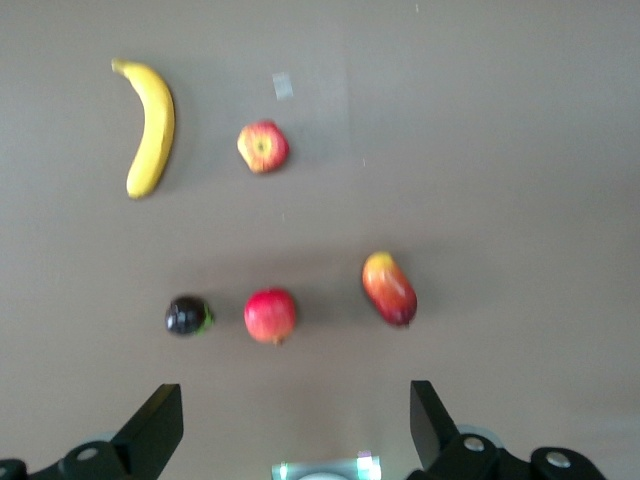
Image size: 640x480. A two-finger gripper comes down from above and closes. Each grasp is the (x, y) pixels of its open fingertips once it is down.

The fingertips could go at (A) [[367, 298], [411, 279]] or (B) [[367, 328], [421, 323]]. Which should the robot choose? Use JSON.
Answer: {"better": "A", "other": "slips"}

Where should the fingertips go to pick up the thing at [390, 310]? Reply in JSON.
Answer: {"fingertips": [[366, 302], [412, 275]]}

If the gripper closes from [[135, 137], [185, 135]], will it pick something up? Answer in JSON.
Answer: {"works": true}

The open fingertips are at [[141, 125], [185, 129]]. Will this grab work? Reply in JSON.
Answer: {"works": true}

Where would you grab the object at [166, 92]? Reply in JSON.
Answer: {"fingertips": [[142, 130], [182, 128]]}

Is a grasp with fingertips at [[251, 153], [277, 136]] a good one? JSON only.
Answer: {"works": false, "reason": "too_narrow"}

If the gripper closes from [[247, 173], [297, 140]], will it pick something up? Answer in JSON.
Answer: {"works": true}

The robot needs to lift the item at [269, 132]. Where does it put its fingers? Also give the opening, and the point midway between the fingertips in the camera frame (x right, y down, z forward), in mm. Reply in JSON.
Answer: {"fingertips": [[241, 161], [291, 132]], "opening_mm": 82, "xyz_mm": [-82, -139, 555]}

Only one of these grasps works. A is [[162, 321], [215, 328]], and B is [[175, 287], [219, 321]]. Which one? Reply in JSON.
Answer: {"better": "A", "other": "slips"}

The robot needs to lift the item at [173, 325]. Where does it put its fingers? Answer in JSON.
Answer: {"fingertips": [[167, 297], [211, 330]]}

